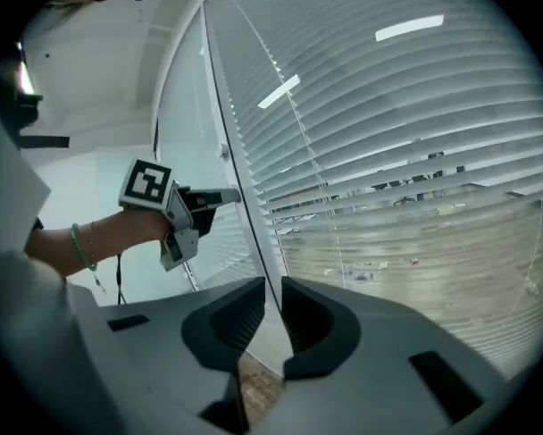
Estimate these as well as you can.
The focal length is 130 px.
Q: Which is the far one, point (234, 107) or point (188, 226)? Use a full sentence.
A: Between point (188, 226) and point (234, 107), the one that lies farther from the camera is point (234, 107).
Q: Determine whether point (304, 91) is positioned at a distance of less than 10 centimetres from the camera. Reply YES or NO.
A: NO
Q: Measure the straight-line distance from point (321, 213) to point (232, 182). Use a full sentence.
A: Measured in 3D, the distance from point (321, 213) to point (232, 182) is 19.5 centimetres.
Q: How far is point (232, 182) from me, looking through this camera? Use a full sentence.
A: Point (232, 182) lies at roughly 28.5 centimetres from the camera.
